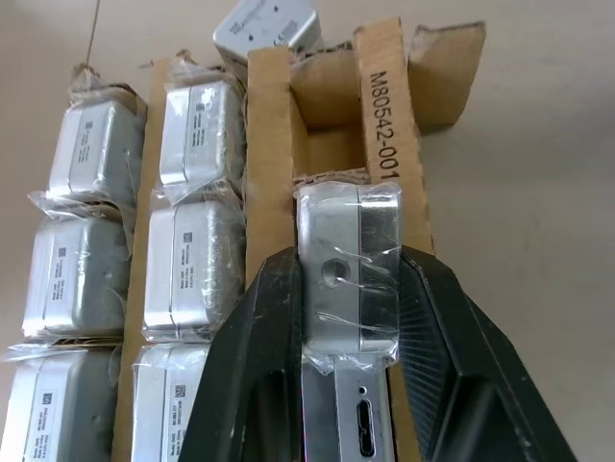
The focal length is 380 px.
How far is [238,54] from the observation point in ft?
0.563

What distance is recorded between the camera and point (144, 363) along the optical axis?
11.2 cm

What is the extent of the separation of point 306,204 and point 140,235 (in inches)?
3.04

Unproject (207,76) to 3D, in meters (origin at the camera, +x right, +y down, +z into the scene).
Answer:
(-0.036, -0.056, 0.136)

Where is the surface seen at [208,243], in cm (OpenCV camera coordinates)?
(-3.1, 0.3, 11.8)

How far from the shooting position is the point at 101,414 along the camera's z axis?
0.397 ft

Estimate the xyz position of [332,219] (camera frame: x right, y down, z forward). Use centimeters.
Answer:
(0.6, -0.3, 8.7)

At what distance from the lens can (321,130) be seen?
0.167 m

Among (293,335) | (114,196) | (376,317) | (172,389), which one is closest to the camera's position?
(293,335)

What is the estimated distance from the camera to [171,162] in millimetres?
127

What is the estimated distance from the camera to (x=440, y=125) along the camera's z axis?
6.53 inches

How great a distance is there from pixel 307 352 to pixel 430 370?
34mm

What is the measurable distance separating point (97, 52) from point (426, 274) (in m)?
0.226

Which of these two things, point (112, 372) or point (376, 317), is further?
point (112, 372)

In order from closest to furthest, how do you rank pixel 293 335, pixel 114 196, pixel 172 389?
pixel 293 335
pixel 172 389
pixel 114 196

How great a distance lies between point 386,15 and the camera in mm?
187

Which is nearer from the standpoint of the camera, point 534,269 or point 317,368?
point 317,368

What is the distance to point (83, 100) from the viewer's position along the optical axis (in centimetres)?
14.6

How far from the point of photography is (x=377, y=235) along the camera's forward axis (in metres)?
0.086

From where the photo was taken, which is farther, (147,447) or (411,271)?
(147,447)

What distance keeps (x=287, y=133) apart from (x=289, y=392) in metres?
0.098

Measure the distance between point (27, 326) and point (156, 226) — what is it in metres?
0.053
